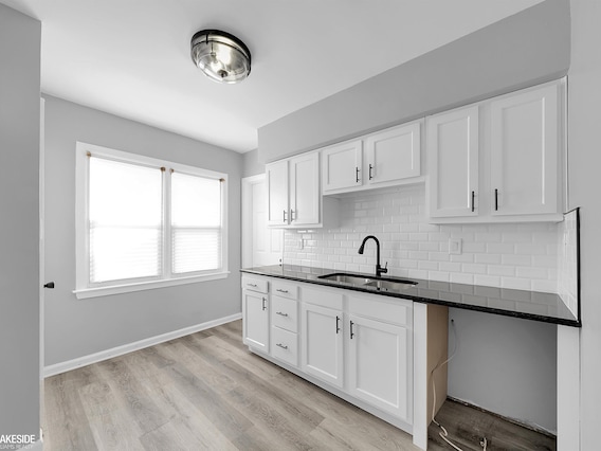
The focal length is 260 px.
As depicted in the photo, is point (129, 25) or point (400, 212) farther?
point (400, 212)

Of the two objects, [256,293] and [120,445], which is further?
[256,293]

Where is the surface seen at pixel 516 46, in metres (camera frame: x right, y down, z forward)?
(1.31, -1.08, 1.49)

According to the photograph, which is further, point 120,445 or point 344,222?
point 344,222

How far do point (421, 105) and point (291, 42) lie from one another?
1045 millimetres

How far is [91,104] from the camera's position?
2.78 metres

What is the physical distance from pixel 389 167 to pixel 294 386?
82.1 inches

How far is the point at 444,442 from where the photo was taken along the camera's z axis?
161cm

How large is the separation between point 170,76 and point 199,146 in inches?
62.9

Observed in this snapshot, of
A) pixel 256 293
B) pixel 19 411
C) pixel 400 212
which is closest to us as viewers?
pixel 19 411

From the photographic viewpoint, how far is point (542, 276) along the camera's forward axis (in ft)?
5.38

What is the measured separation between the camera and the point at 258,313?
2.79 metres

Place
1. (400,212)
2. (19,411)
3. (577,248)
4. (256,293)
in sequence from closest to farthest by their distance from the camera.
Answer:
(577,248)
(19,411)
(400,212)
(256,293)

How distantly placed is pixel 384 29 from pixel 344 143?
37.1 inches

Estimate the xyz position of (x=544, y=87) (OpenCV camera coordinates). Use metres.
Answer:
(1.44, -0.81, 1.45)

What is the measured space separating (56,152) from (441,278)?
12.5 feet

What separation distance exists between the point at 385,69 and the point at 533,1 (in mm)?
912

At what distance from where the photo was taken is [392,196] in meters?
2.43

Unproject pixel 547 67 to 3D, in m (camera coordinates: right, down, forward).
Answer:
(1.41, -0.90, 1.40)

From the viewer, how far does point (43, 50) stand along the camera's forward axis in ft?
6.43

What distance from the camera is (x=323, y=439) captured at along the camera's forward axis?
1680 millimetres

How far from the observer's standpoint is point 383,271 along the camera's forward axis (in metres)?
2.31

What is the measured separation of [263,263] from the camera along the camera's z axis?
13.7 feet
